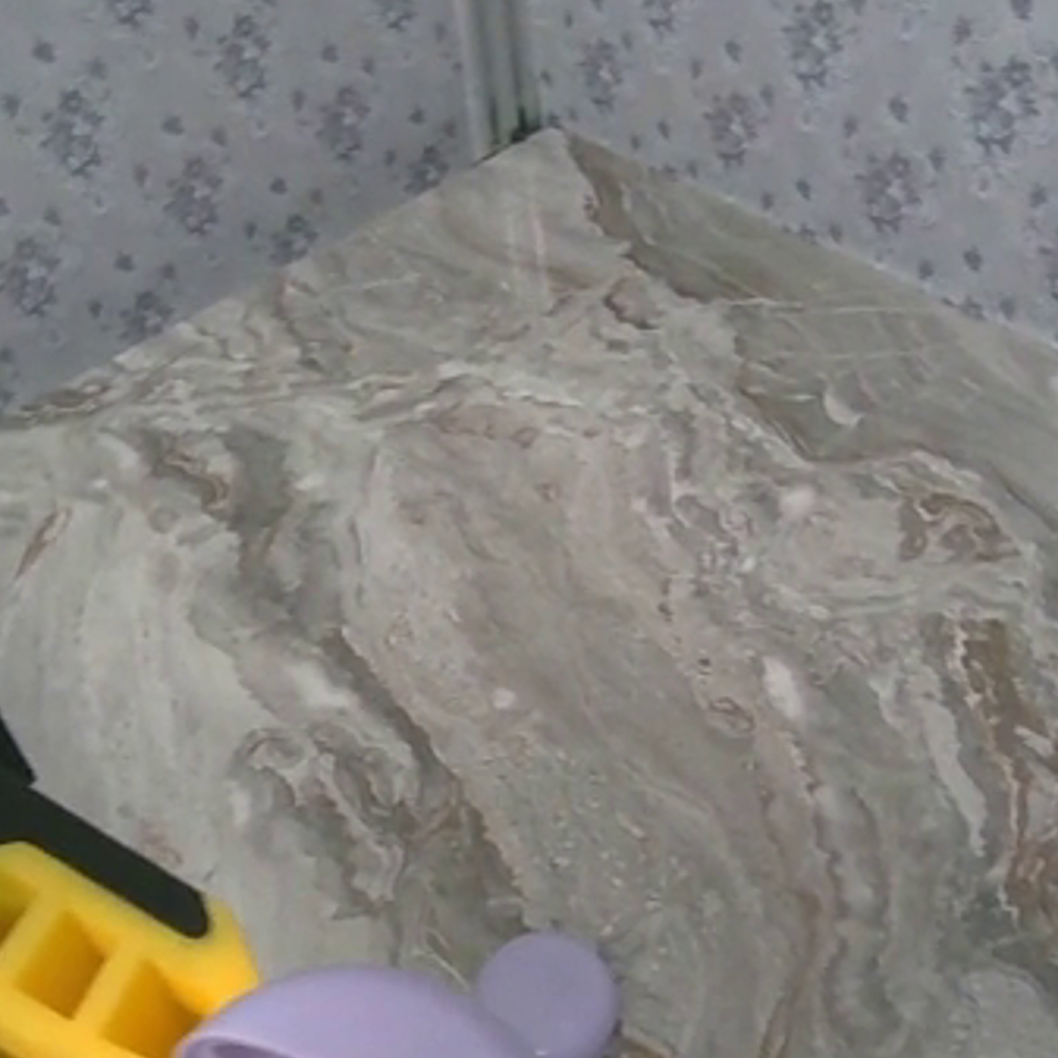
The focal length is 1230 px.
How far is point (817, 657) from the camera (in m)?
0.51
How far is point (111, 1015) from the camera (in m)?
0.14
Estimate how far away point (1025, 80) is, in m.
0.57
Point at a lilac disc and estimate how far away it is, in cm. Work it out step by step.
Pixel: (547, 984)
Opposite edges: (508, 946), (608, 1046)
Size in pixels = sqrt((608 - 508)^2 + (1046 - 946)^2) = 141 px
Real size: about 4.7 cm
Distance = focal length * real size / size in pixels = 1230 * 4.7 / 141 = 41.0 cm
